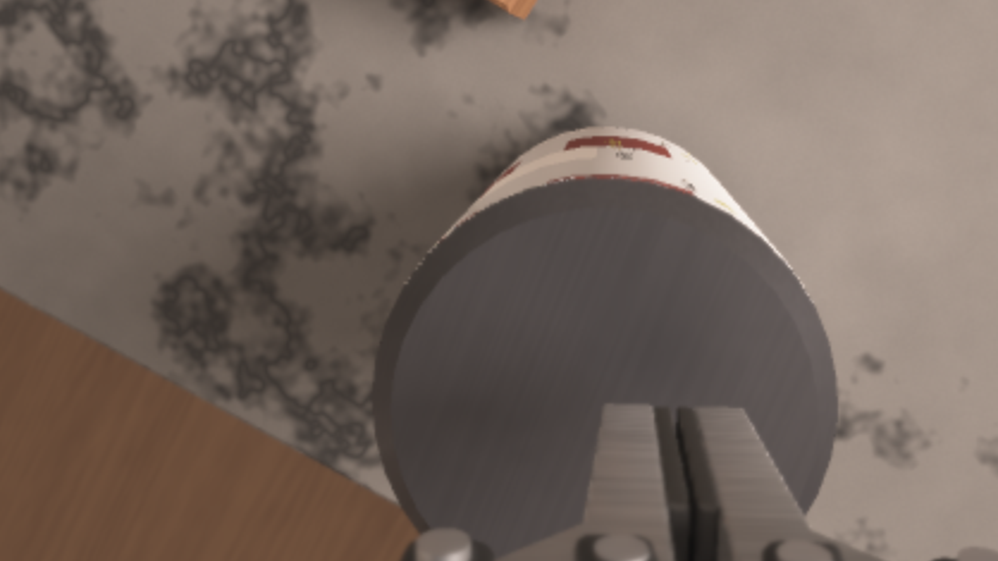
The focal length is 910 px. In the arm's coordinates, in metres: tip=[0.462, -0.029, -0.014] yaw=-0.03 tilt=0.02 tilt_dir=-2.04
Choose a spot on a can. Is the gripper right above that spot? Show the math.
Can: at (588, 335)
Spot straight below the gripper: (662, 404)
Offset right in the image ≈ -0.012 m
Offset up in the image ≈ 0.011 m
Image right, in the arm's axes = (cos(yaw), sin(yaw)) = (cos(-0.03), sin(-0.03)) = (1.000, -0.030)
Image up, in the arm's axes = (-sin(yaw), cos(yaw)) = (0.030, 1.000)
Move = offset right · image right + offset up · image up = -0.012 · (1.000, -0.030) + 0.011 · (0.030, 1.000) = (-0.012, 0.011) m
Goal = tip + move = (0.462, -0.029) + (-0.012, 0.011) = (0.450, -0.018) m
Distance to move = √((-0.012)² + 0.011²) = 0.016 m
Lined up (within 0.02 m)? 0.016 < 0.02, so yes
